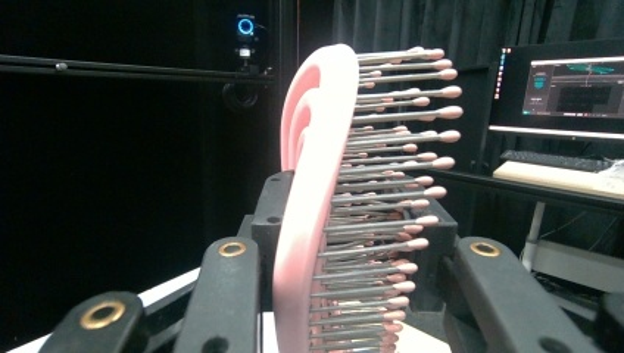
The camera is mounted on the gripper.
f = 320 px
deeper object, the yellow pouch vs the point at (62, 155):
No yellow pouch in view
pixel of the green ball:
Not found
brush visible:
Yes
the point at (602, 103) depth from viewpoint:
114.9 centimetres
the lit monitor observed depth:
118.0 centimetres
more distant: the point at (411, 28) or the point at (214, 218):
The point at (411, 28)
